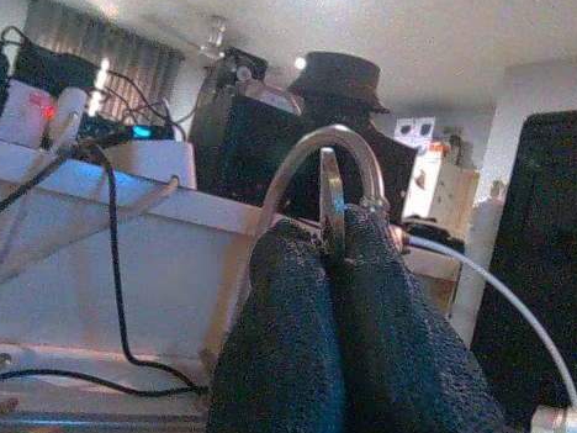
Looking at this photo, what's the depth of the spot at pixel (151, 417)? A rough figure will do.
49 centimetres
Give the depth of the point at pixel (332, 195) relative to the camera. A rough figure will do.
9 centimetres
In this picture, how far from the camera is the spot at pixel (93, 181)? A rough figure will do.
48 centimetres
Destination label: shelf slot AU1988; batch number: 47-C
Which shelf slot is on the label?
Shelf slot AU1988
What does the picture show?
A dark two-fingered gripper at a curved metal loop in a cluttered room with cables, electronics and a hat.
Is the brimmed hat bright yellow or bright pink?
Neither
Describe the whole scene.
Two dark, textured gripper fingers reach up in the foreground, with a curved metal loop and a flat metal piece at their tips. Behind them is a white surface holding electronics, loose cables and a dark brimmed hat. Curtains hang at the upper left, and a large dark panel stands at the right.
